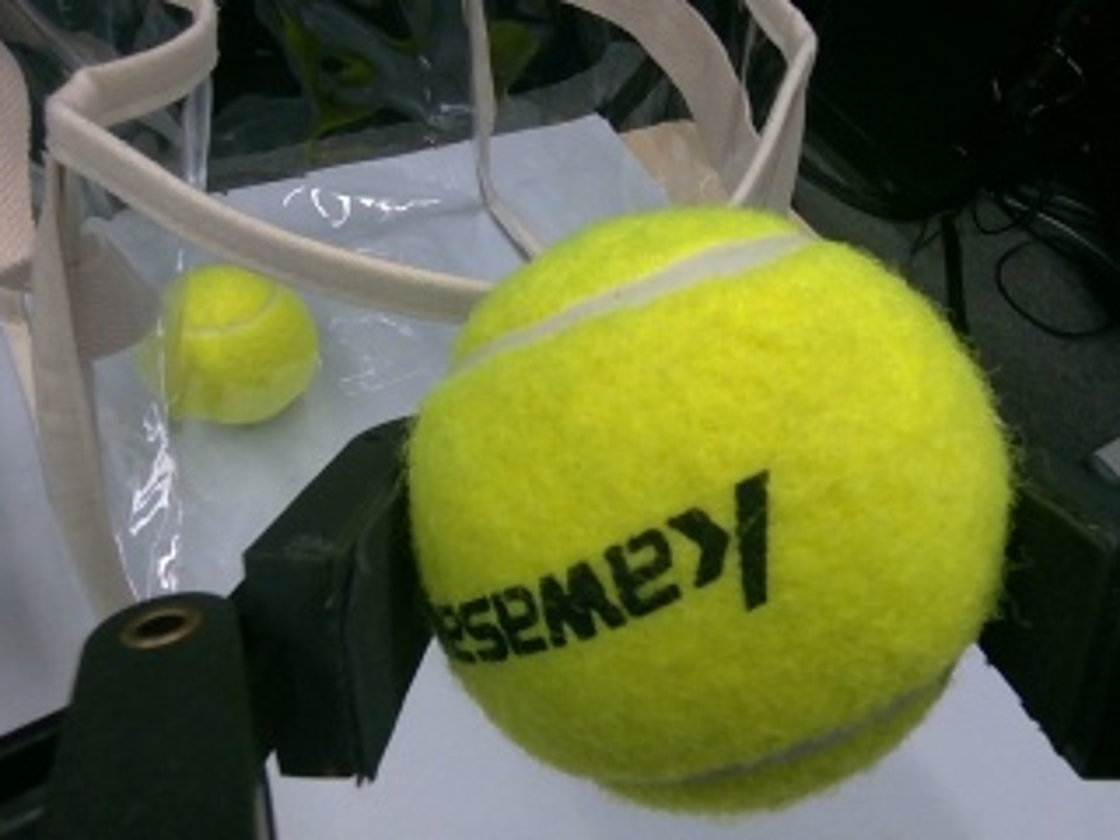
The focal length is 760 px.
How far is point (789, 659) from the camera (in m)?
0.066
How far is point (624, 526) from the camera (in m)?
0.065
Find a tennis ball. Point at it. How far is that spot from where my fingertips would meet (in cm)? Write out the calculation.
Where the fingertips would meet: at (685, 463), depth ≈ 11.2 cm
Tennis ball: at (712, 491), depth ≈ 6.4 cm
Ahead = object depth − fingertip depth = 6.4 − 11.2 = -4.8 cm
Right of the fingertips ≈ -0.2 cm
Down from the fingertips ≈ 0.0 cm
Straight-line distance = √(ahead² + right² + down²) = √((-4.8)² + (-0.2)² + 0.0²) = 4.8 cm
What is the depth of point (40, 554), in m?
0.290
